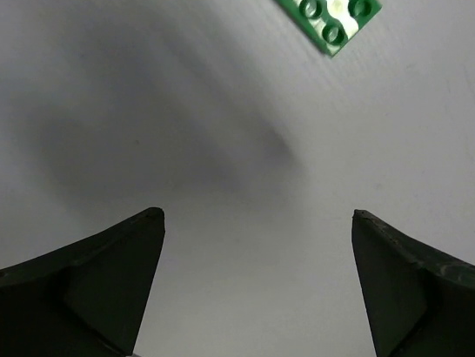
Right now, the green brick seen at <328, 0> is 10 centimeters from the gripper tips.
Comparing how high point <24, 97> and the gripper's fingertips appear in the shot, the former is higher.
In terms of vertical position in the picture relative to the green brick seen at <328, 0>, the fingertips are further down.
